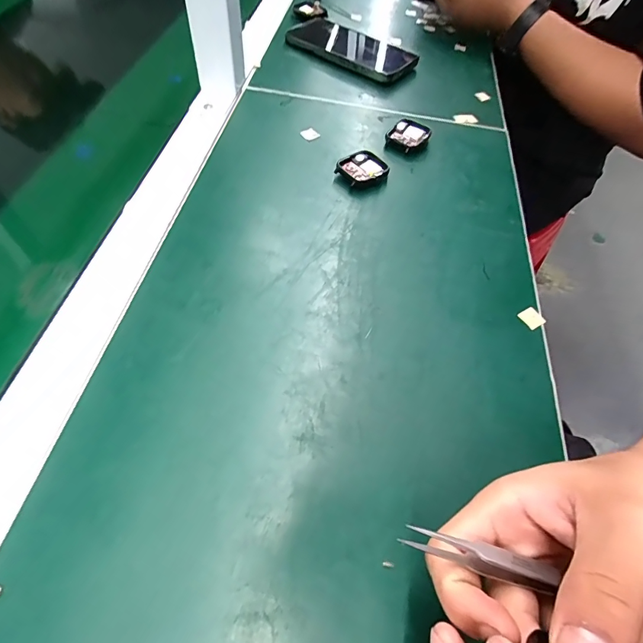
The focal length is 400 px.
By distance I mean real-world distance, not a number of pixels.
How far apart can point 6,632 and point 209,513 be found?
96mm

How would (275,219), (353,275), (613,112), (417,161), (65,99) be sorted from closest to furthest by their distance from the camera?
1. (353,275)
2. (275,219)
3. (417,161)
4. (613,112)
5. (65,99)

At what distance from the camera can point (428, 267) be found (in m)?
0.323

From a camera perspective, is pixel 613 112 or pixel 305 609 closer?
pixel 305 609

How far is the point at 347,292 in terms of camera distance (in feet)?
0.983

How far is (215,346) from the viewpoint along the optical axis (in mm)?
267

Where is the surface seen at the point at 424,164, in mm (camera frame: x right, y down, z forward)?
(102, -156, 396)

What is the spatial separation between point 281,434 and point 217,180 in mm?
241

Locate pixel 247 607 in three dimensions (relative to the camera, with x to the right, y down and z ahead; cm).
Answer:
(-3.6, 13.8, 19.2)

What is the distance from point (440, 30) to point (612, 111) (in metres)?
0.277

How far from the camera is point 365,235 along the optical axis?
333 millimetres

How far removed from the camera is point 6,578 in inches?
7.46

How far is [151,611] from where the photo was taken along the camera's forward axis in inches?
7.34

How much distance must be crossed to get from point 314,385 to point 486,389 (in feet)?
0.380

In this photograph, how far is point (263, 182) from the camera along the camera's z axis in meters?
0.364

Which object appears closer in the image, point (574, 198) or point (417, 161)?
point (417, 161)

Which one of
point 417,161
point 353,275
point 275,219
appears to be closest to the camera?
point 353,275

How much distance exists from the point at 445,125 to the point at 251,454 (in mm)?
404

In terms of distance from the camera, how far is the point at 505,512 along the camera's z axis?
0.172m

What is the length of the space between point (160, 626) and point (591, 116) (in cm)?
78.0

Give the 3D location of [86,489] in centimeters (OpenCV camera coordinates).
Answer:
(-12.3, 8.8, 20.9)

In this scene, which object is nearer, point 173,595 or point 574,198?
point 173,595

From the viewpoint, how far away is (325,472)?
0.229m
